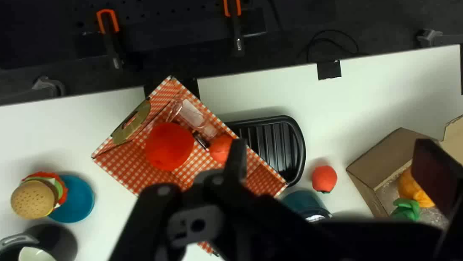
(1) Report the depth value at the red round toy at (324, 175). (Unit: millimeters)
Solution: 634 millimeters
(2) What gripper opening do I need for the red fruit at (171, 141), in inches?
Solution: 2.9 inches
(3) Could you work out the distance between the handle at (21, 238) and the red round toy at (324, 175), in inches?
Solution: 22.5 inches
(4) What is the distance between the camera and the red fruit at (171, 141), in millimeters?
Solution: 504 millimeters
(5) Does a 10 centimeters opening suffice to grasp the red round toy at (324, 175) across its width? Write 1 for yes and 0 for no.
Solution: 1
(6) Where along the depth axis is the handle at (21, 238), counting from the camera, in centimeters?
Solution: 55.3 centimeters
